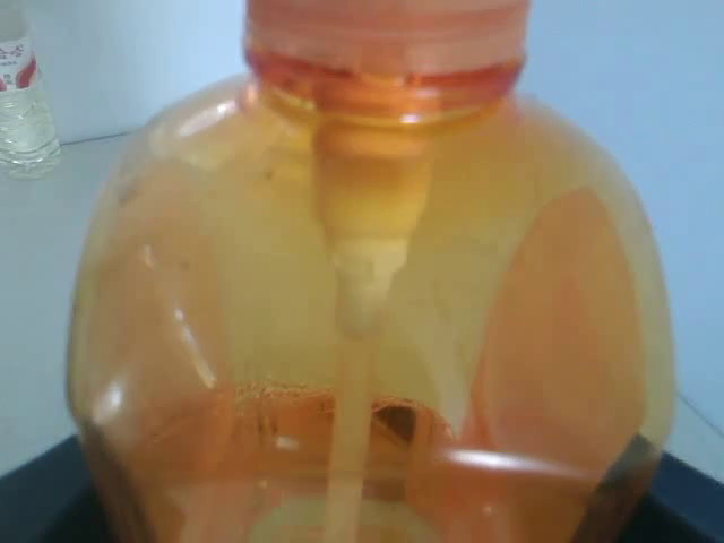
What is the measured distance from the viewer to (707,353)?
0.453 meters

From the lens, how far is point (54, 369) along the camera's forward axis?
0.441 m

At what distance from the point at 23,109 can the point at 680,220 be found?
622 mm

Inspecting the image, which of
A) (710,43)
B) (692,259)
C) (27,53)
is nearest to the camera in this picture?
(710,43)

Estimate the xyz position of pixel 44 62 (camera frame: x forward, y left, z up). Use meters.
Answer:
(0.601, 0.337, 0.198)

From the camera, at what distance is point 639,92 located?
1.453 feet

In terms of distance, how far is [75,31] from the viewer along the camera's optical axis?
59.6 cm

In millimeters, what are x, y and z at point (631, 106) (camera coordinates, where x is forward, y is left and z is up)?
(452, -218, 114)

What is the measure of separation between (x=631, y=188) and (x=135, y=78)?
546mm

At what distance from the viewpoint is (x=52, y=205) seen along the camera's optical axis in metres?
0.596

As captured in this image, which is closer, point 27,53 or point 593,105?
point 593,105

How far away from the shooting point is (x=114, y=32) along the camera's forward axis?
24.26 inches

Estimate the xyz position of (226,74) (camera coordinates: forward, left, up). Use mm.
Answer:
(710, 170, 221)

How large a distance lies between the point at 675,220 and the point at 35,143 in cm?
62.6

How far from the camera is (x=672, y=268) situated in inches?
18.08

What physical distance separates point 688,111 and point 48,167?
62.8cm

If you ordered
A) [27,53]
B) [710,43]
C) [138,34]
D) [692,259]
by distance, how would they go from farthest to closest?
[138,34]
[27,53]
[692,259]
[710,43]

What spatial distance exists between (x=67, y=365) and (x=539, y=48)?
1.618 feet

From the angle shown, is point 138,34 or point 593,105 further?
point 138,34

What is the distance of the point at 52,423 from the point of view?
40.6 cm

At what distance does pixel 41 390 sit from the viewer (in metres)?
0.425

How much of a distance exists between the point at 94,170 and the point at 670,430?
639 millimetres

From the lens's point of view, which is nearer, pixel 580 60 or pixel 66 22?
pixel 580 60
